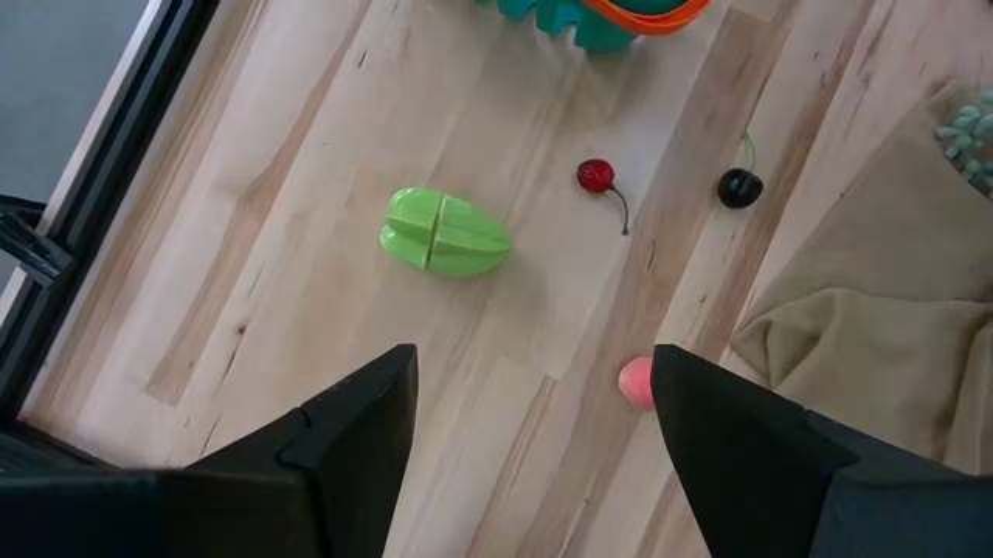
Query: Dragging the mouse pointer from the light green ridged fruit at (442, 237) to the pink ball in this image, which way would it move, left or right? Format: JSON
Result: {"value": "right"}
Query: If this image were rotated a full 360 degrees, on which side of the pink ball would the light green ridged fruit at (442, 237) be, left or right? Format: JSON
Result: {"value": "left"}
